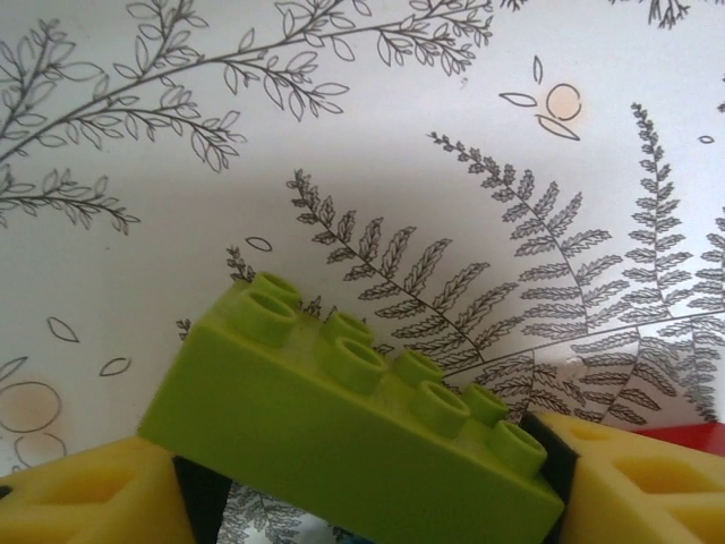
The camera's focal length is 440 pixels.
From where this photo was taken, how far away is point (x=103, y=179) (inches)? Reply in plain English. -> Estimated at 3.3 in.
In terms of depth, which comes first from the camera: point (x=641, y=433) or point (x=241, y=465)? Reply in plain English. -> Should be point (x=241, y=465).
How far does the camera sit from point (x=608, y=432) (inches)? Reply in plain English. -> Roughly 3.1 in from the viewpoint.
Figure out the depth difference between point (x=659, y=345) and the closer lime green lego at (x=363, y=425)
[inches] Reply in plain English. -> 1.5 in farther.
What's the distance from my viewpoint to point (x=663, y=467) (inches)? Reply in plain English. -> 2.7 in.
Work out how far point (x=518, y=442) is from the camera's viewpoint. [inches] Reply in plain English. -> Roughly 2.8 in.
